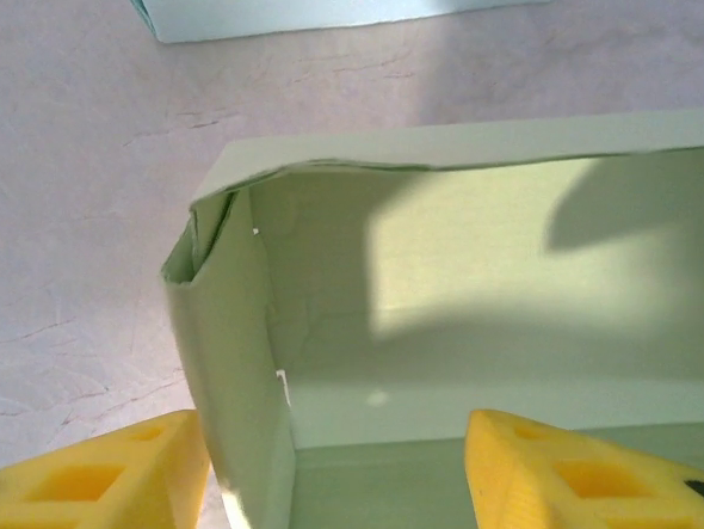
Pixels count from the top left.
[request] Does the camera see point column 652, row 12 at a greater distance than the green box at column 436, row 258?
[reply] Yes.
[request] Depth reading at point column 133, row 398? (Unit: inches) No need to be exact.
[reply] Point column 133, row 398 sits about 6 in away.
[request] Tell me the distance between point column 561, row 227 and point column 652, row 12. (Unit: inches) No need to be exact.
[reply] Somewhere around 5 in.
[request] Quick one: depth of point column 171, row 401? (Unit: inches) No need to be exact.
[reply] I'd estimate 6 in.
